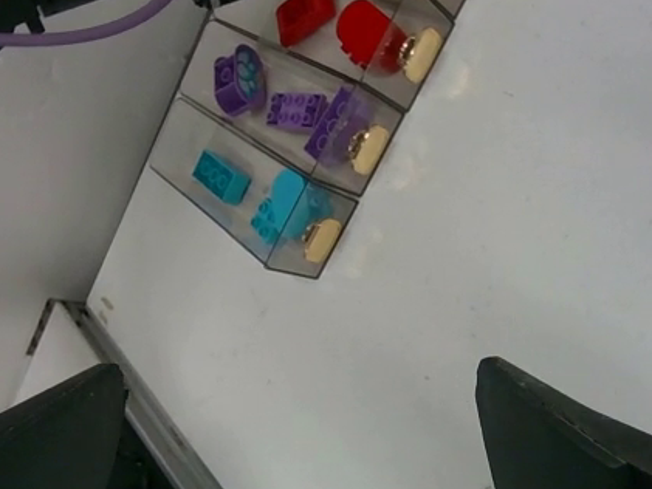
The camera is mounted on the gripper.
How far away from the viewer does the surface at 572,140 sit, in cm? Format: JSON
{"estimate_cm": 41.7}
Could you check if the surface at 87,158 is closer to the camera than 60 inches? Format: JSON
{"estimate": true}
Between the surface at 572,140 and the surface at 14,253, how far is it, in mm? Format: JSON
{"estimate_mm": 674}
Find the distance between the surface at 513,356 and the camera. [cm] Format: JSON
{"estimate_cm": 41.3}
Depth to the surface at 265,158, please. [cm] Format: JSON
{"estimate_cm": 61.0}
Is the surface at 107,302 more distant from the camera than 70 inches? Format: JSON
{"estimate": false}
